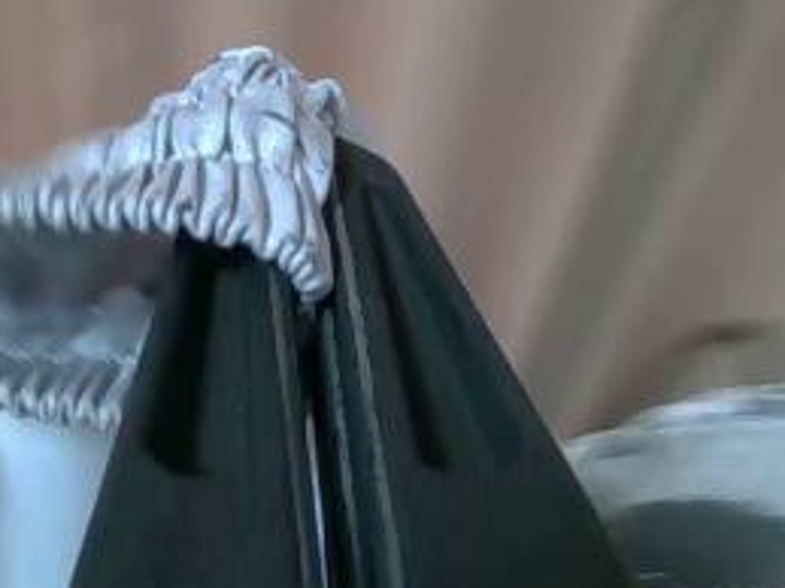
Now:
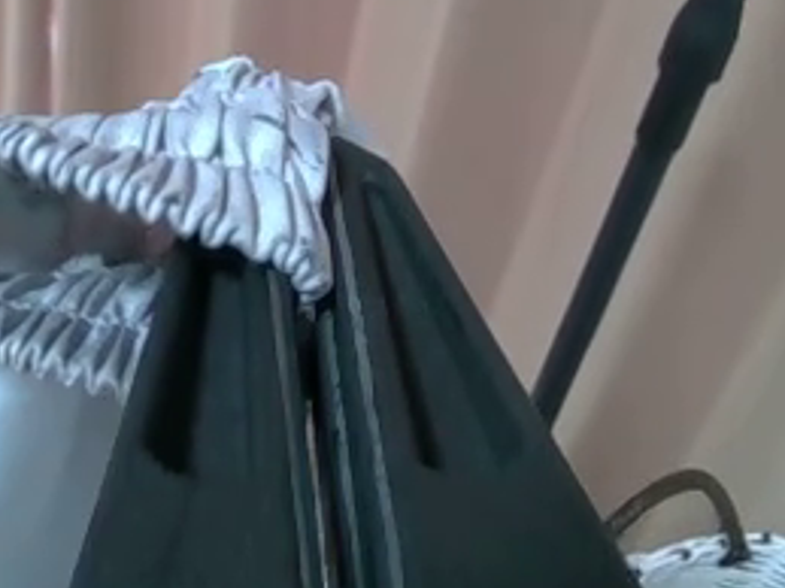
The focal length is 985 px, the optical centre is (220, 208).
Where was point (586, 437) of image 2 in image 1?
[640, 315]
